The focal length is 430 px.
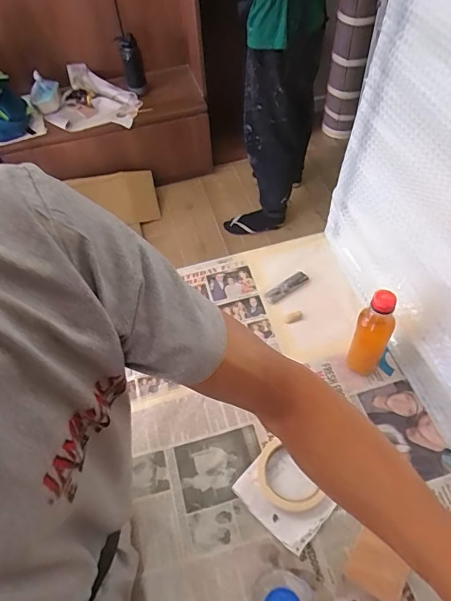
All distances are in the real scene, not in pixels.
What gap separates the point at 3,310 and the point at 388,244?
1.894 ft

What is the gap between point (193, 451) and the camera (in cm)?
62.6

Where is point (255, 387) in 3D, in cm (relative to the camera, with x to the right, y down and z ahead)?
(2.4, 6.9, 33.6)

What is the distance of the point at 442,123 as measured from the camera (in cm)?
49.8

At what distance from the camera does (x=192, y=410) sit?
0.666 metres

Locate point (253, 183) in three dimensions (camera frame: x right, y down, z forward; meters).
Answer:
(0.144, -0.611, 2.239)

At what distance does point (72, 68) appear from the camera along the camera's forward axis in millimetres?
2095

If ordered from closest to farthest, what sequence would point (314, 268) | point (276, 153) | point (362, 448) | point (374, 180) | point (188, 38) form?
point (362, 448), point (374, 180), point (314, 268), point (276, 153), point (188, 38)

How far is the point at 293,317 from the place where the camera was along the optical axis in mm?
752

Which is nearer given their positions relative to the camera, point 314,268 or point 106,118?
point 314,268

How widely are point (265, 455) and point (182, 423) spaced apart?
0.133 m

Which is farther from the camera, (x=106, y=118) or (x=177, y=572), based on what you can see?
(x=106, y=118)

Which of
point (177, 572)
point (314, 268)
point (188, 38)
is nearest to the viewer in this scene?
point (177, 572)

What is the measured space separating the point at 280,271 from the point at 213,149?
63.45 inches

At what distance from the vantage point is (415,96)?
0.539m

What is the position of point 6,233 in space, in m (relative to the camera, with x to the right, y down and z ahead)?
(-0.111, -0.034, 0.217)

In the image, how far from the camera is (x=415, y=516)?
0.298 metres

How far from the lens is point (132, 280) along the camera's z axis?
0.857 feet

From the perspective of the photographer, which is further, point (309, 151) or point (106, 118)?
point (309, 151)

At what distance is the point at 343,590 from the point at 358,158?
24.04 inches

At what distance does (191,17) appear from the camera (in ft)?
6.221

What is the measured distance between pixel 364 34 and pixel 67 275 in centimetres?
219.9

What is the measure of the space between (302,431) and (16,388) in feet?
0.759
